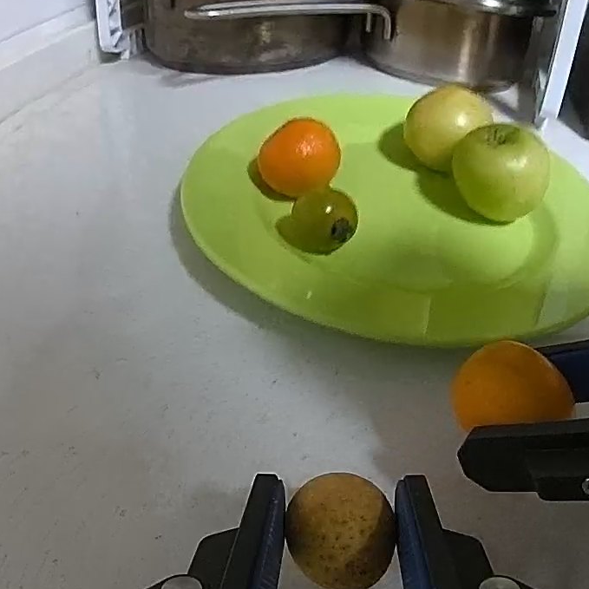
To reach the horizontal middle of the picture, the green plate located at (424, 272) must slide left.
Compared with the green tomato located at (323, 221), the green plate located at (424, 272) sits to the right in the photo.
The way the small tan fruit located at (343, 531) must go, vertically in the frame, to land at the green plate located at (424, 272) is up.
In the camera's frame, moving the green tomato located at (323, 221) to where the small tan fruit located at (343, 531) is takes 0.3 inches right, 3.6 inches down and 4.1 inches back.
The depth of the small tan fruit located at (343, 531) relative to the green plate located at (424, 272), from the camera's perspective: closer.
